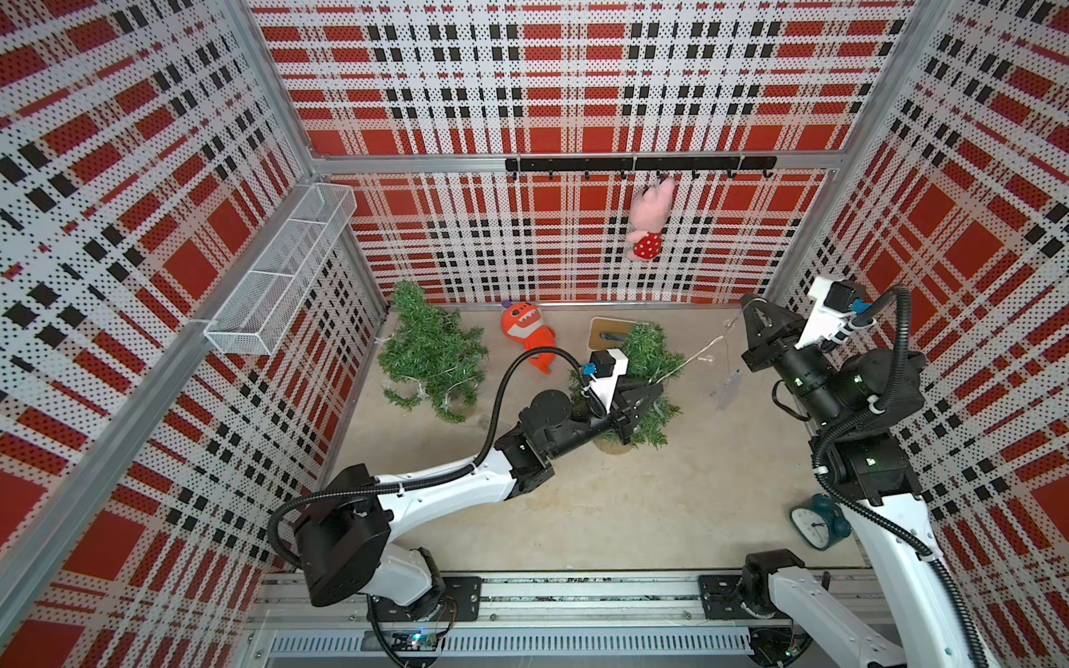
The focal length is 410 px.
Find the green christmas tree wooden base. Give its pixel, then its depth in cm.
(426, 335), 76.8 cm
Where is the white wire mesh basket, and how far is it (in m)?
(318, 223), 0.791 m
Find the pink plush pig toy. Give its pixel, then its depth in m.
(650, 210), 0.925 m
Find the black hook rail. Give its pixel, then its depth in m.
(730, 163), 0.900 m
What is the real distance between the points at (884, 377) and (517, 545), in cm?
68.3
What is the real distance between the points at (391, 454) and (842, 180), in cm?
121.1
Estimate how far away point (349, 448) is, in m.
0.95
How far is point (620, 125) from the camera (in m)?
0.87
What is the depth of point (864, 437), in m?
0.50
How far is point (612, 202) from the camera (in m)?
1.03
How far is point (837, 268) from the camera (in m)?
0.98
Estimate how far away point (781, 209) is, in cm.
103.2
